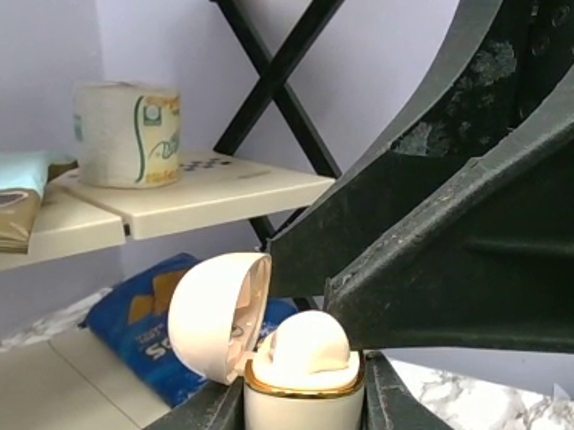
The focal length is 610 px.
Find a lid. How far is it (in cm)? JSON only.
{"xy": [222, 298], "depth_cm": 10.4}
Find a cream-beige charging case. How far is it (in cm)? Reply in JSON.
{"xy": [304, 376], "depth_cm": 10.6}
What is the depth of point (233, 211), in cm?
55.5
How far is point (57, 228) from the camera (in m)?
0.446
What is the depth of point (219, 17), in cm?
73.9
